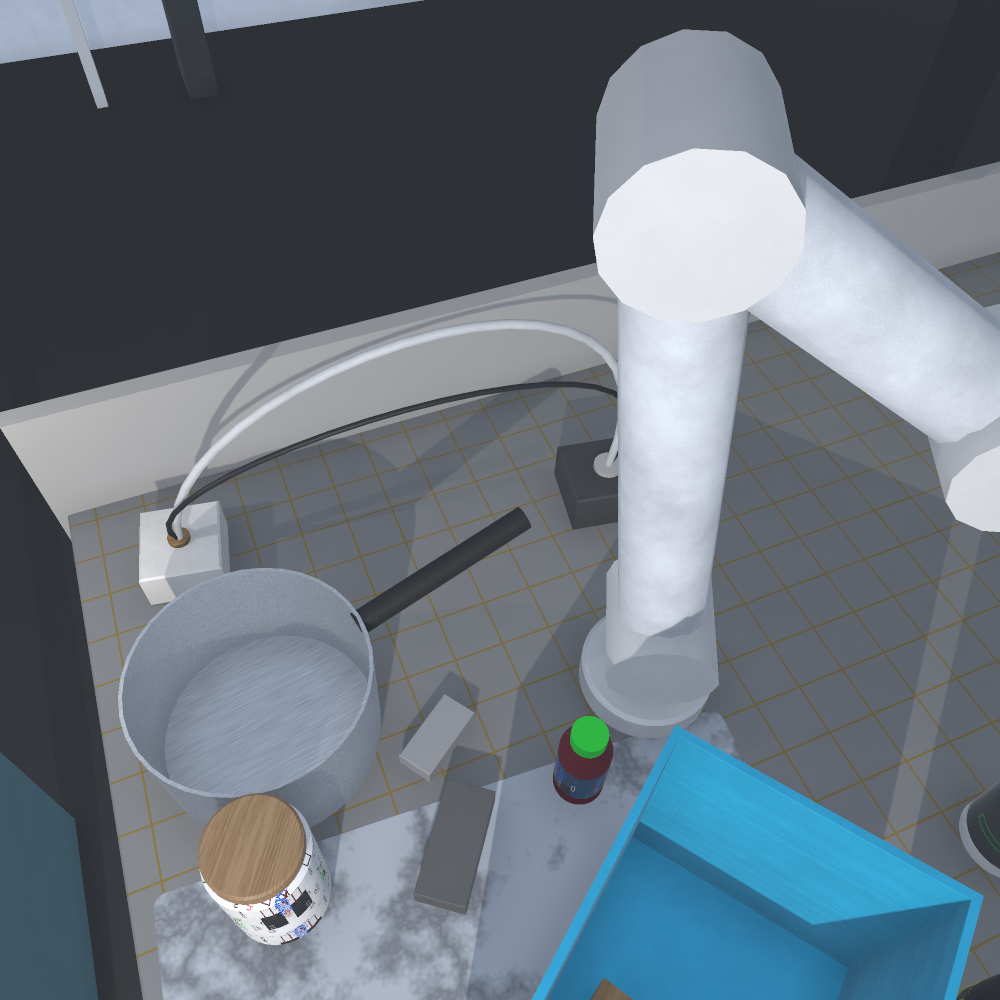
Is the block at (437,737) farther from the camera than the spot at pixel (434,446), or is it the other way around? Reply in plain English.
Answer:
That's the spot at pixel (434,446).
Given the spot at pixel (866,205) and the pot at (270,683), return the one farther from the camera. Reply in plain English.
Answer:
The spot at pixel (866,205), I'd say.
How long would a straight line from the spot at pixel (462,913) to the pot at (270,683) be? Use meters. Reply in plain English.
Answer:
That's roughly 0.269 m.
Do you think the spot at pixel (462,913) or the spot at pixel (535,111) is closer to the camera? Reply in plain English.
Answer:
The spot at pixel (462,913) is nearer.
Does the camera see the jar at (265,868) from a shorter distance than the spot at pixel (606,310)? Return a boolean.
Answer:
true
Please tell me whether the spot at pixel (315,713) or the spot at pixel (466,530) is farther from the camera. Reply in plain English.
Answer:
I think the spot at pixel (466,530).
